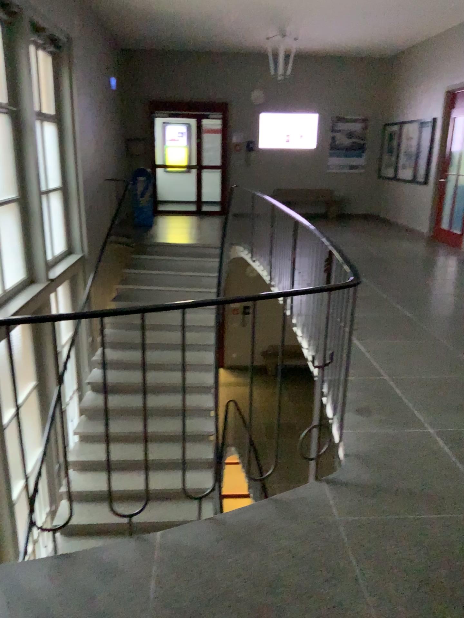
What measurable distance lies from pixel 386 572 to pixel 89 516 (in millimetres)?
1100

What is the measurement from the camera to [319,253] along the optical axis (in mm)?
4090

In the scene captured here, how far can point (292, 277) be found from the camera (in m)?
4.32

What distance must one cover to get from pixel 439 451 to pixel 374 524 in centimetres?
71

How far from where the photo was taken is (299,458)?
241cm

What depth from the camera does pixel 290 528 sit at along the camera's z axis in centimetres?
202

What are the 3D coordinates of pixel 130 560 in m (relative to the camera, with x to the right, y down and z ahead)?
(-0.36, 0.92, 1.84)

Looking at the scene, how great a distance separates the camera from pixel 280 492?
2248mm

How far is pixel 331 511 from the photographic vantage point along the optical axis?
2119 mm

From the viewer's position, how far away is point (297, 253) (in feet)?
14.0

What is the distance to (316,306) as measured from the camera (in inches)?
165

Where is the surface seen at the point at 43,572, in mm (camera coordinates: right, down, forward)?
(-647, 932, 1775)

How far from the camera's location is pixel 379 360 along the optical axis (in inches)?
146

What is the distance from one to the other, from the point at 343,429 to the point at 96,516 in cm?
138

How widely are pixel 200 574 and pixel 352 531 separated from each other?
627 millimetres

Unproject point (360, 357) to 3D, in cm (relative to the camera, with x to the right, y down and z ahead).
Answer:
(94, 40, 374)
